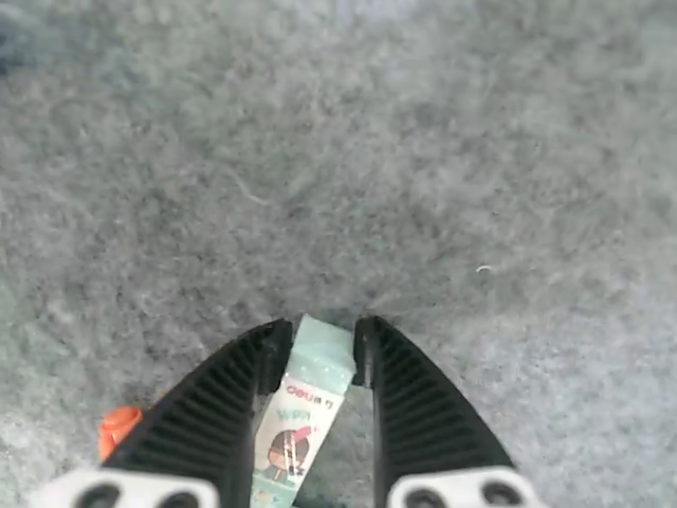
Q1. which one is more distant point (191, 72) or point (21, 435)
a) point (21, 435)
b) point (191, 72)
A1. a

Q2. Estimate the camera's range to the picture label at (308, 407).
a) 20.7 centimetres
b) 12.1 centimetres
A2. b

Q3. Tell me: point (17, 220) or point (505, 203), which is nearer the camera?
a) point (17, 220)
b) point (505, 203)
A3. b

